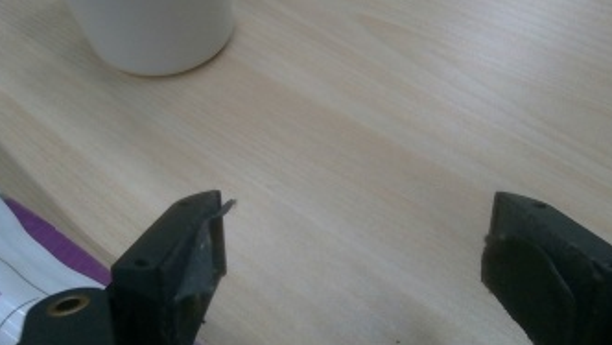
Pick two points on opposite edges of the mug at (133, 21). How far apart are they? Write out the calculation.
True size ≈ 6.7 cm
Opposite edges: (78, 21), (233, 21)
Apparent size = 233 − 78 = 155 px
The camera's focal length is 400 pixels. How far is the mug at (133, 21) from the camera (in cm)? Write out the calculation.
Depth = focal length × true size / apparent size = 400 × 6.7 / 155 = 17.3 cm
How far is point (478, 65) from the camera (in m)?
0.197
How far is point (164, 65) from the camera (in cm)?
18.4
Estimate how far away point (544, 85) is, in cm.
19.0
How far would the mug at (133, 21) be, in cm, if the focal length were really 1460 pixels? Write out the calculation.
Depth = focal length × true size / apparent size = 1460 × 6.7 / 155 = 63.1 cm
